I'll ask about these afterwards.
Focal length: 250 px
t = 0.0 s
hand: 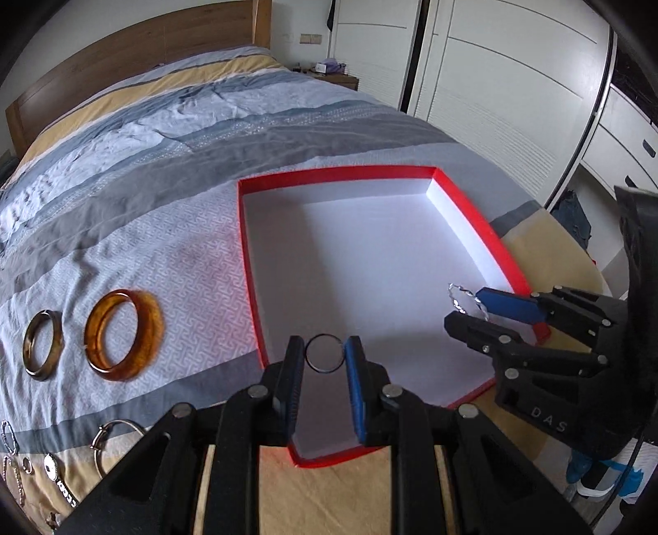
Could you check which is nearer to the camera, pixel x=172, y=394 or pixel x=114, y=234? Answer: pixel x=172, y=394
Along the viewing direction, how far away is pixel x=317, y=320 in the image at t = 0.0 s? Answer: 17.1 cm
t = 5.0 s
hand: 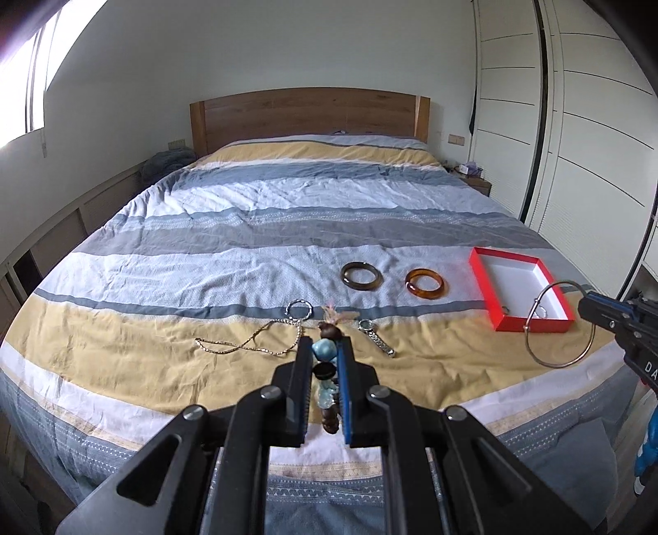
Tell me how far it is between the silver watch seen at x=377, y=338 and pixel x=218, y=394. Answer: 22.9 cm
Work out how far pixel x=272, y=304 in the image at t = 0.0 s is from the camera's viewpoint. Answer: 17.3 cm
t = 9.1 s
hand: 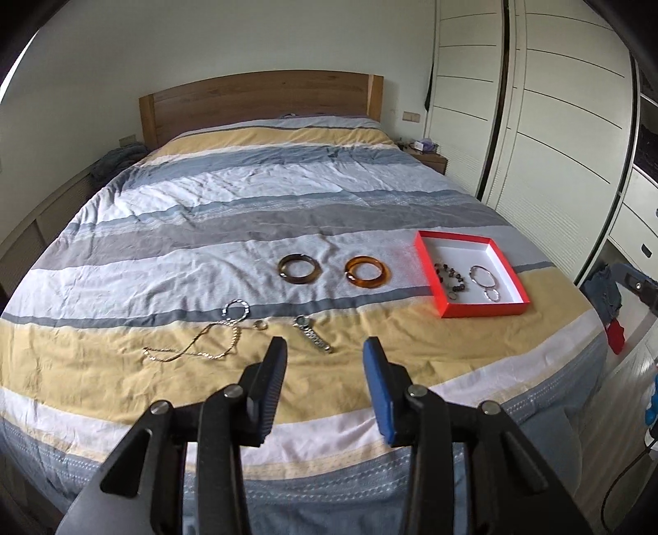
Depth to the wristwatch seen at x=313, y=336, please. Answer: 35.7 cm
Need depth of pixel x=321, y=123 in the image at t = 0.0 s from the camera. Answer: 38.9 cm
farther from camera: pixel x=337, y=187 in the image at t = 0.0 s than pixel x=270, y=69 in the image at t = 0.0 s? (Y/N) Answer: N
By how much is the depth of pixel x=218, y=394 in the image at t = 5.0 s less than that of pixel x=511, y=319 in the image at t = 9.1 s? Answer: 11.2 cm
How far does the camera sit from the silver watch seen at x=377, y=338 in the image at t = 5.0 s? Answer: 35.2 cm
